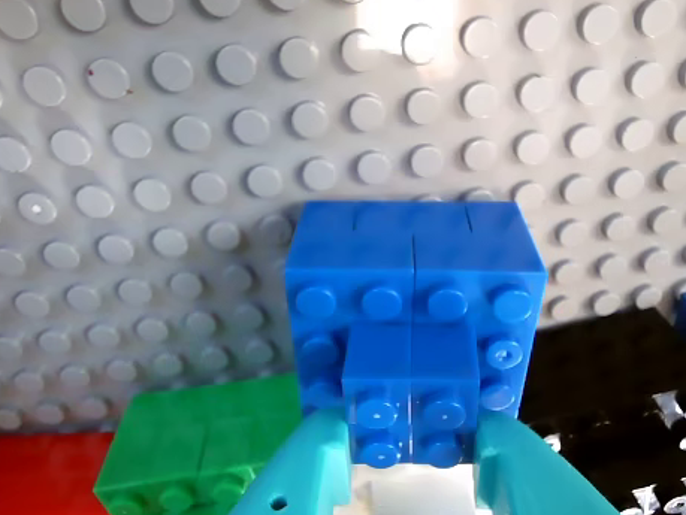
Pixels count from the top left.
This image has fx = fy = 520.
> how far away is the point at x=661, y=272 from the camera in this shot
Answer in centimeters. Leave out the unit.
8.6
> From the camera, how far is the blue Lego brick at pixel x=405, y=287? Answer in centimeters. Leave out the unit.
6.0
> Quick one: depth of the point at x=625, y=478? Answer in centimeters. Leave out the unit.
7.7
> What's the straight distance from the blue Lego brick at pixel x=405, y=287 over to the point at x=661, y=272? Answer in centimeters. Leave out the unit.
5.4
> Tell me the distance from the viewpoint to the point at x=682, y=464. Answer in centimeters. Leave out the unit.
7.6
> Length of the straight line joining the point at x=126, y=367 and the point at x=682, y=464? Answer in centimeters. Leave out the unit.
9.0
